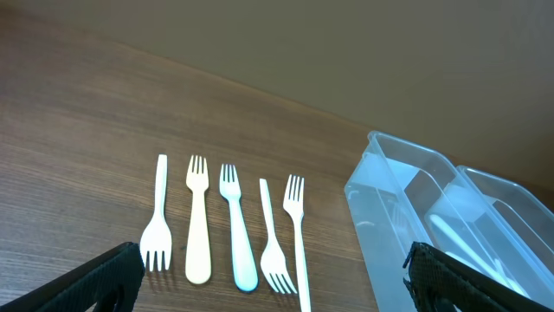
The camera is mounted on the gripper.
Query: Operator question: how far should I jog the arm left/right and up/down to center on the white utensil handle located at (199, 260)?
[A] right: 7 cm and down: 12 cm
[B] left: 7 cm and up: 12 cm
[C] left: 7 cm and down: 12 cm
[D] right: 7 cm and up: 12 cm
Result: [C]
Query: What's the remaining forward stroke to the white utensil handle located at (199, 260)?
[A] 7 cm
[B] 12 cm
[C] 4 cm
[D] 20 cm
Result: [B]
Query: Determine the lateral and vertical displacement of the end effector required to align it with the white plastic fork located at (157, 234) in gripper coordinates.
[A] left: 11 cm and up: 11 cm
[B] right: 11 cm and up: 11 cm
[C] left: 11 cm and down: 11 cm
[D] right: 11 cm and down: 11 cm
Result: [C]
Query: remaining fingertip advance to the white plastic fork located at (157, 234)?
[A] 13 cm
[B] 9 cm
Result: [A]
